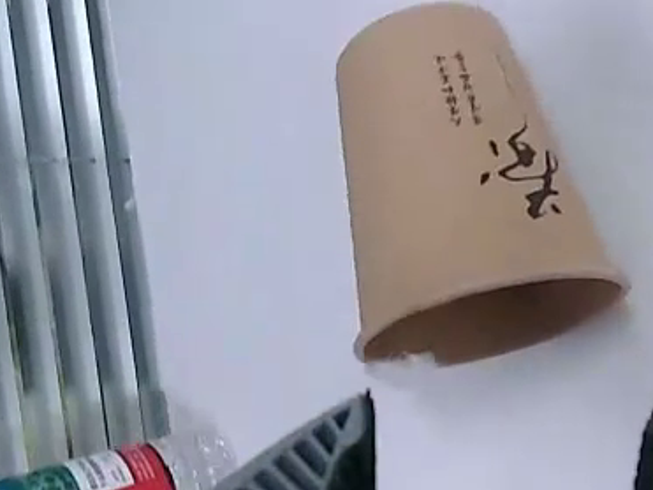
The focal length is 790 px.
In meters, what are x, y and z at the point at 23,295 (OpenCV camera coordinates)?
(-0.179, 0.030, 0.499)

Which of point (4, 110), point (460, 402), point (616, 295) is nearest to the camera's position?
point (616, 295)

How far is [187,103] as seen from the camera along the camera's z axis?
0.46 metres

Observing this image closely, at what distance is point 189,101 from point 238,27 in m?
0.07

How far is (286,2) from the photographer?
361mm

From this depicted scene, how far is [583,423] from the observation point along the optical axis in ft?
0.78

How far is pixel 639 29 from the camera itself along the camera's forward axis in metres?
0.21

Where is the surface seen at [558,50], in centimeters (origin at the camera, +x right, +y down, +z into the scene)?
(6.8, -5.7, 23.1)

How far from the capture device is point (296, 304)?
38.1cm

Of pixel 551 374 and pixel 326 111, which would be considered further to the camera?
pixel 326 111

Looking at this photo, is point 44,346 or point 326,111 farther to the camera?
point 44,346

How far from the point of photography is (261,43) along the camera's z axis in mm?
385

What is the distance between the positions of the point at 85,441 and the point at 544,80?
1.243 ft

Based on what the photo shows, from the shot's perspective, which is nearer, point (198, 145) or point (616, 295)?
point (616, 295)

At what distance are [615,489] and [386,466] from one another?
0.12m

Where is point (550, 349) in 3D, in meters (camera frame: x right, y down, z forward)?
(0.071, 0.033, 0.246)

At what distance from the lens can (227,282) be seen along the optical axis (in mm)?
443

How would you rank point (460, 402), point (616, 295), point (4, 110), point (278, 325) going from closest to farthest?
point (616, 295), point (460, 402), point (278, 325), point (4, 110)

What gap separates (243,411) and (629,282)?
0.27 metres

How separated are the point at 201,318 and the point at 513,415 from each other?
258 millimetres

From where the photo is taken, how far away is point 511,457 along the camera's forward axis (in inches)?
10.44

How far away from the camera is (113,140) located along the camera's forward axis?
0.54 meters

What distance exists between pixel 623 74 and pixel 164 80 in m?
0.33
